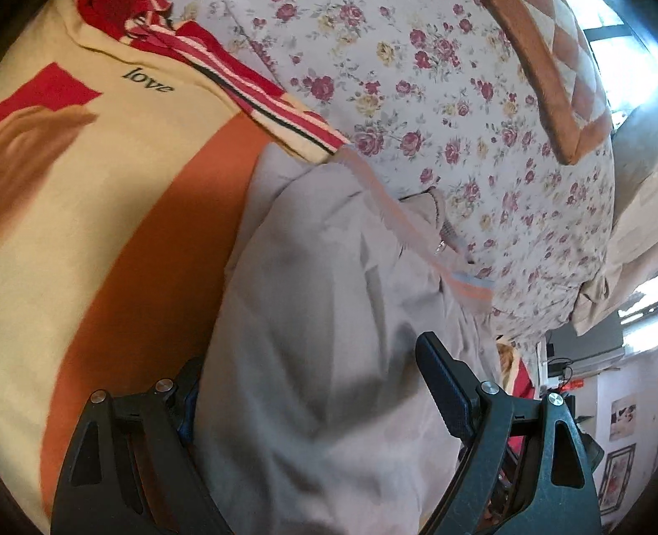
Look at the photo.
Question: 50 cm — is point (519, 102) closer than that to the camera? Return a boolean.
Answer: True

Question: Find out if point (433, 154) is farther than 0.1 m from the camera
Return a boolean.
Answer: True

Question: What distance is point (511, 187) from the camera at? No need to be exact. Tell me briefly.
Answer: Point (511, 187) has a depth from the camera of 31 cm.

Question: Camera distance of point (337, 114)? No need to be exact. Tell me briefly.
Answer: In camera coordinates, point (337, 114) has a depth of 22 cm.

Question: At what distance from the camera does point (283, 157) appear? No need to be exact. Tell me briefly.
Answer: In this image, the depth of point (283, 157) is roughly 16 cm.

